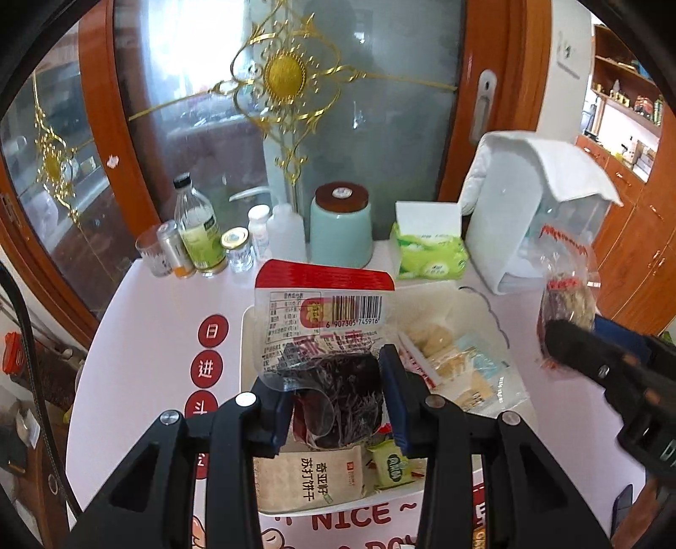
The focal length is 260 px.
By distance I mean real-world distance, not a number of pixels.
Euclidean the spot at 328,297–the spot at 338,167 - 16 inches
Euclidean the spot at 142,269–the spot at 438,228 - 25 inches
Euclidean the spot at 275,99–the spot at 200,242 - 10 inches
farther target (the spot at 217,342, the spot at 328,297) - the spot at 217,342
